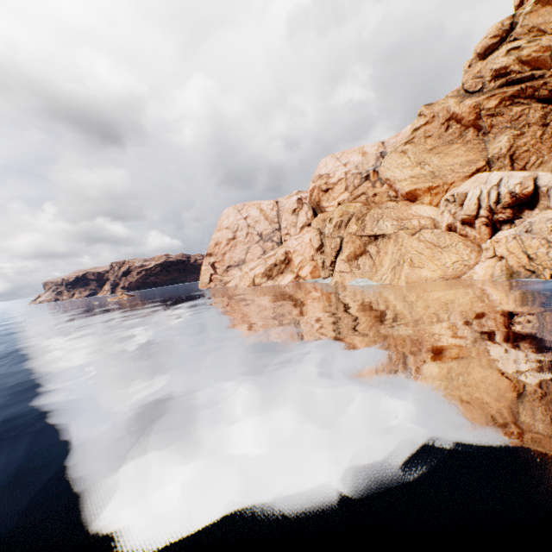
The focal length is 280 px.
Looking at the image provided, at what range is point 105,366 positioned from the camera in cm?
2017

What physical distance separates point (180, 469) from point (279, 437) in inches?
129

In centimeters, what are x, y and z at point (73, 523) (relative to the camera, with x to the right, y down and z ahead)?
(-530, 647, 723)

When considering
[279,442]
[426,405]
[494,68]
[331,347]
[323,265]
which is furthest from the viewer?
[323,265]

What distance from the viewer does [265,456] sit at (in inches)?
342

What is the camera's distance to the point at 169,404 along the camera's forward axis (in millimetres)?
13047

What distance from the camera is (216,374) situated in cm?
1573

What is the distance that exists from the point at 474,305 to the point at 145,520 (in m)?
25.2

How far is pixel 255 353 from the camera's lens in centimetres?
1850

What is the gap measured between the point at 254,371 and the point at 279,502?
863 cm

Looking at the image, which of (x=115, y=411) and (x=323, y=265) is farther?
(x=323, y=265)

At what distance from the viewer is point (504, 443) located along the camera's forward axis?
7797 millimetres

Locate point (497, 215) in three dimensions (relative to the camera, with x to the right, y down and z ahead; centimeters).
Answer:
(2928, -805, 3653)

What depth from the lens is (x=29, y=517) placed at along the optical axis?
7.62 meters

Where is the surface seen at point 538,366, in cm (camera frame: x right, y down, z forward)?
(1114, 386, 1171)

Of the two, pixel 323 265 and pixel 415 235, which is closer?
pixel 415 235

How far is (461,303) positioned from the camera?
23.9m

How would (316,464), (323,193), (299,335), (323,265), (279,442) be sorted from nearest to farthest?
1. (316,464)
2. (279,442)
3. (299,335)
4. (323,265)
5. (323,193)

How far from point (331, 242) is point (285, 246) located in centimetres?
1950

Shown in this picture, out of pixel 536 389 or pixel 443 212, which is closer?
pixel 536 389

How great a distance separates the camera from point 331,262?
175 feet

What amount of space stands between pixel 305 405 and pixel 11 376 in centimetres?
2367

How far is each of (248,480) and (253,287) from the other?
57.5 m
